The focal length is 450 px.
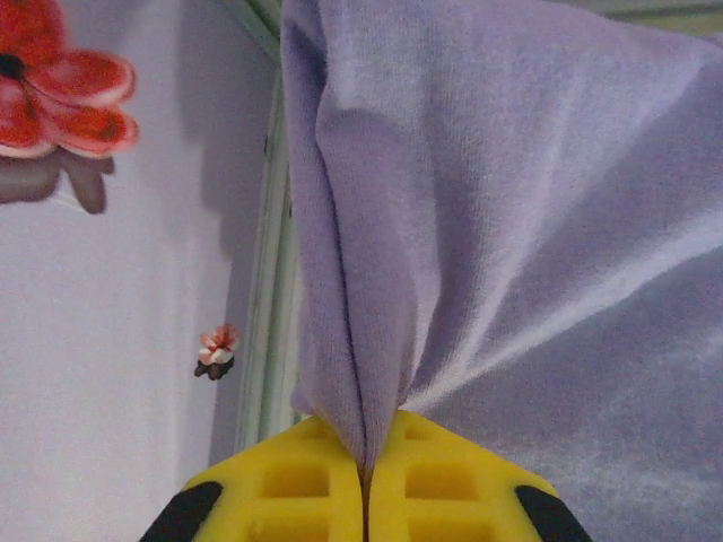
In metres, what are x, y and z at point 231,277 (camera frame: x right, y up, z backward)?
(-0.087, -0.004, -0.297)

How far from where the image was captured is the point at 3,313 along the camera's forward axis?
0.162 metres

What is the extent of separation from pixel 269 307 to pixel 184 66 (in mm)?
151

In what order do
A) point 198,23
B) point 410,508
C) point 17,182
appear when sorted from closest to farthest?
point 410,508
point 17,182
point 198,23

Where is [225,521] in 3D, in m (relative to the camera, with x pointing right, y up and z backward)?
(-0.017, -0.032, -0.056)

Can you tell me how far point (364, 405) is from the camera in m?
0.071

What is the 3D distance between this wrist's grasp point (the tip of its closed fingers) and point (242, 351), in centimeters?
22.3

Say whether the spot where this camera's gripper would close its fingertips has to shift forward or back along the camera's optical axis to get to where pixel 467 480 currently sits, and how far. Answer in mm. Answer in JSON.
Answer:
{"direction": "back", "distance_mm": 26}

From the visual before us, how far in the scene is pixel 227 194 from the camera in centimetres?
28.6

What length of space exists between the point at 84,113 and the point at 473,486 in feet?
0.668

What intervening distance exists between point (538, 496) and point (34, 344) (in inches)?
7.50

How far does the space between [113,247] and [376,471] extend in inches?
7.33

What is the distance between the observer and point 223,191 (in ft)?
0.920

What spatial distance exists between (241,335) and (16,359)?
14.5cm

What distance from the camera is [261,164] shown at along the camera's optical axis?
0.315m

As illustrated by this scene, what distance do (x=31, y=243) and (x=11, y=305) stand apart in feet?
0.079

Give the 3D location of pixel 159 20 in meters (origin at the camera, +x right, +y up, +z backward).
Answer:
(-0.100, 0.123, -0.217)

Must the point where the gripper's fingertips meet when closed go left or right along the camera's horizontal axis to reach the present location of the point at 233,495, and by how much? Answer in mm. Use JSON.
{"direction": "left", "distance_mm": 19}

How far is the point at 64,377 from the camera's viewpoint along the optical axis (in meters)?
0.188

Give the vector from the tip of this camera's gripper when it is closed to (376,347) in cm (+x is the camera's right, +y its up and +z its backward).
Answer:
(0.1, 1.7, 2.4)

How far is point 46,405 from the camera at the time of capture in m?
0.180

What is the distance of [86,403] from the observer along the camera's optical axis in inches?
7.82

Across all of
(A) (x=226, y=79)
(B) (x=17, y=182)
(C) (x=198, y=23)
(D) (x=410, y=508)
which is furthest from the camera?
(A) (x=226, y=79)

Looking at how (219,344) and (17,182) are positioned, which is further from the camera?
(219,344)

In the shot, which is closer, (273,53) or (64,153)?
(64,153)

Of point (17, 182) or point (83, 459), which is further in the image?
point (83, 459)

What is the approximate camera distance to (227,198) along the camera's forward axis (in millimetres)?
286
